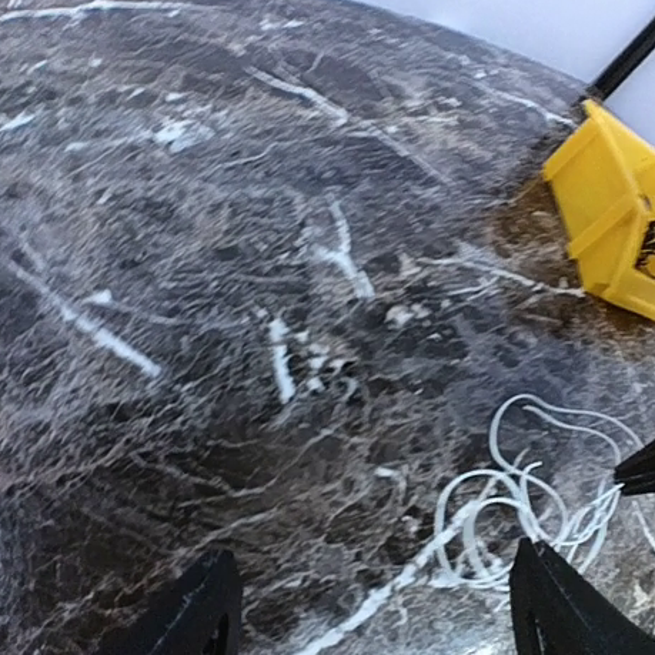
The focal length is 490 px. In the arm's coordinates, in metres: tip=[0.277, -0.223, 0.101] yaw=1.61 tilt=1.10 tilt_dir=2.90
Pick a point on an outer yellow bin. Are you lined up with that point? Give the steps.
Outer yellow bin: pixel (621, 197)
Where the gripper would land if lowered straight down: (265, 588)
Gap right in the picture ≈ 0.215 m
Gap up in the picture ≈ 0.243 m
Picture right, in the arm's axes = (cos(yaw), sin(yaw)) = (cos(1.61), sin(1.61)) = (-0.039, 0.999)
Picture up, in the arm's axes = (-sin(yaw), cos(yaw)) = (-0.999, -0.039)
Move = gap right × picture right + gap up × picture up = 0.215 × (-0.039, 0.999) + 0.243 × (-0.999, -0.039) = (-0.251, 0.205) m
New position = tip + move = (0.277, -0.223) + (-0.251, 0.205) = (0.026, -0.018) m
Distance to move = √((-0.251)² + 0.205²) = 0.324 m
Lined up (within 0.02 m)? 0.324 ≥ 0.02, so no
